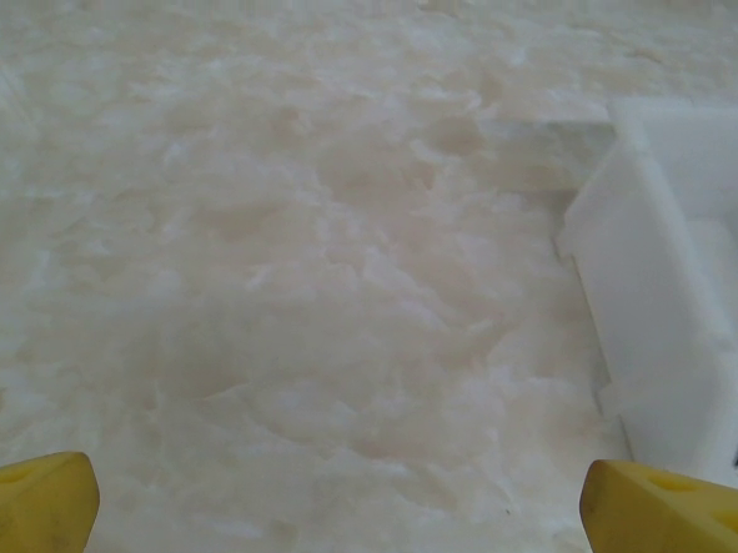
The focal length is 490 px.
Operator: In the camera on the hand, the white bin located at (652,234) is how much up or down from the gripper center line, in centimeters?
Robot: up 1.0
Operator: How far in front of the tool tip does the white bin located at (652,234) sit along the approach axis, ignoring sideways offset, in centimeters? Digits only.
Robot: 12.2
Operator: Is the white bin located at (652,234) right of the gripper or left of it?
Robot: right
